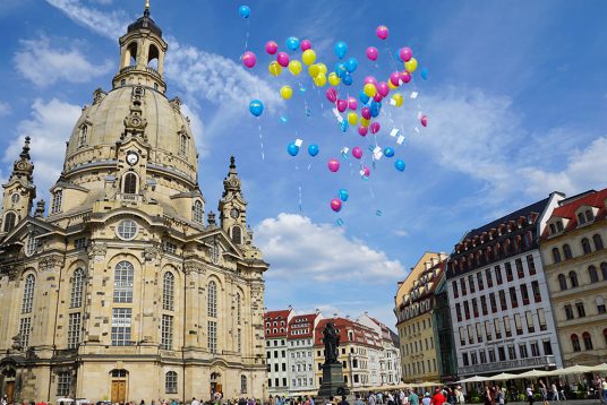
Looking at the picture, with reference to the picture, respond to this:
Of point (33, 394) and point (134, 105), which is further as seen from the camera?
point (134, 105)

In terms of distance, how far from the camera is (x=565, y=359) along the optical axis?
5052 cm

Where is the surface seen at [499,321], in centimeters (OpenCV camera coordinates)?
(2231, 1358, 5793)

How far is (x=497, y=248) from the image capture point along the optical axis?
59.9 metres

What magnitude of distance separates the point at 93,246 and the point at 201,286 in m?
12.3

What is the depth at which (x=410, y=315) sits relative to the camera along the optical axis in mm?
78953

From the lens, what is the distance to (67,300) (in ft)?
163

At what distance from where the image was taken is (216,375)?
180 feet

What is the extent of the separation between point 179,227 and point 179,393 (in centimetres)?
1764

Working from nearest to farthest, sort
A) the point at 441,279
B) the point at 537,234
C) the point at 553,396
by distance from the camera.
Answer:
the point at 553,396 → the point at 537,234 → the point at 441,279

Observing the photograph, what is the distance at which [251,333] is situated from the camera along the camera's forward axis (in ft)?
215

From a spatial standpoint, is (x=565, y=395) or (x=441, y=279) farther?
(x=441, y=279)

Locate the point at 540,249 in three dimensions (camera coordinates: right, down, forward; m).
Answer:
(25.25, 5.01, 54.41)

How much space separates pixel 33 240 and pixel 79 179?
11.2 meters

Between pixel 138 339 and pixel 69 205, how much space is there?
19.9m

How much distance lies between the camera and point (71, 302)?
49705 millimetres

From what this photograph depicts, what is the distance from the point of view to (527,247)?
55898 mm

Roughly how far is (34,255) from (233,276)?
22.3m

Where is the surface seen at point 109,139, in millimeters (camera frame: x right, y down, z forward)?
(-24638, -7964, 64199)

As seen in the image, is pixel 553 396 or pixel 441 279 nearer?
pixel 553 396

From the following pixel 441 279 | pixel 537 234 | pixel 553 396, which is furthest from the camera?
pixel 441 279

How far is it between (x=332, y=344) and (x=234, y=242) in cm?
3534

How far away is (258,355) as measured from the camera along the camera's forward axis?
2558 inches
